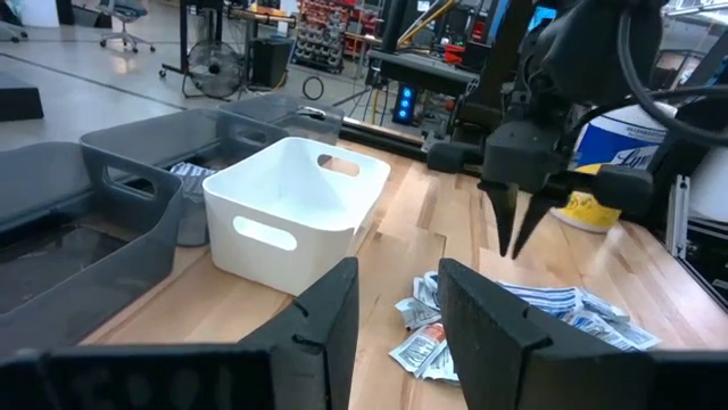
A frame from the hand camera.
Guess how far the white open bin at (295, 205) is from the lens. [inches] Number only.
18.1

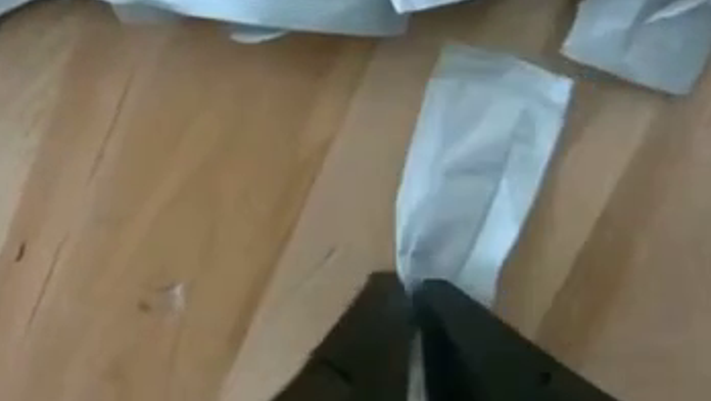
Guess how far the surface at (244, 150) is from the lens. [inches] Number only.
4.1

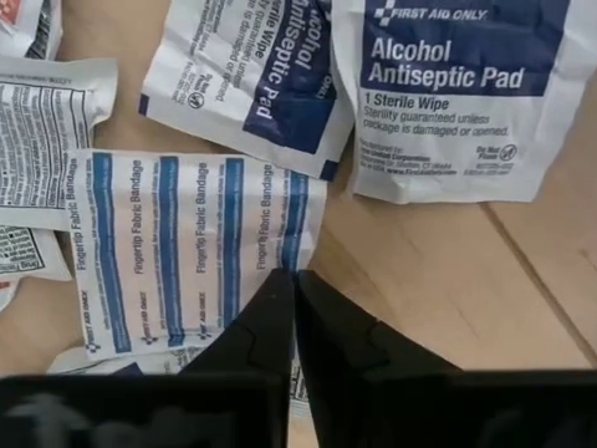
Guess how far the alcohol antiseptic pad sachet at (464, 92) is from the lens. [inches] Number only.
3.3

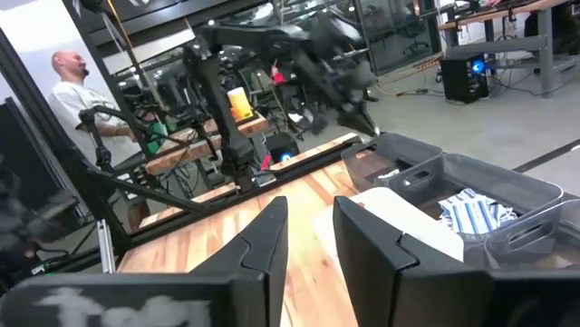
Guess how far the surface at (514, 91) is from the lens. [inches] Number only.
119.7

